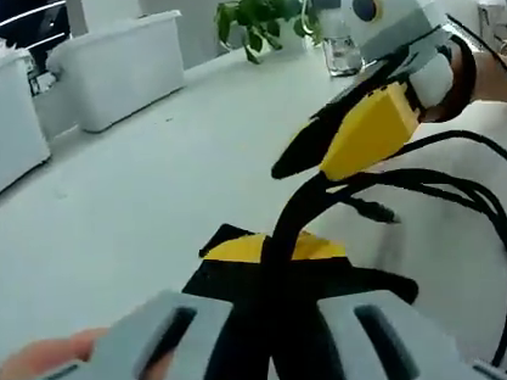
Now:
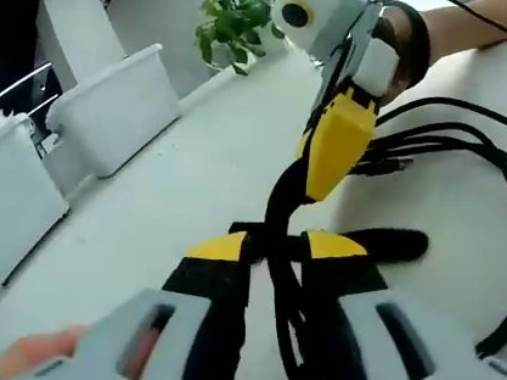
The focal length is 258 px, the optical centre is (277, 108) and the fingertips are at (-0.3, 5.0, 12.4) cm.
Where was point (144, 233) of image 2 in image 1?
[122, 204]
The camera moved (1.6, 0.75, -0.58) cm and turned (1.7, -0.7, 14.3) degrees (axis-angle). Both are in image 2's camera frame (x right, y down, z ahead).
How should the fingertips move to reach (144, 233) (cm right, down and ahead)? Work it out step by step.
Same point in image 1: (122, 204)
Lens distortion: too large to triangulate
Estimated depth ~ 24.0 cm
Right of the camera ~ -15.2 cm
Down from the camera ~ 14.2 cm
Offset = (right, down, depth) - fingertips = (-15.2, 14.2, 24.0) - (-0.3, 5.0, 12.4) = (-14.9, 9.2, 11.6) cm
Would closing now pinch that exact spot? no
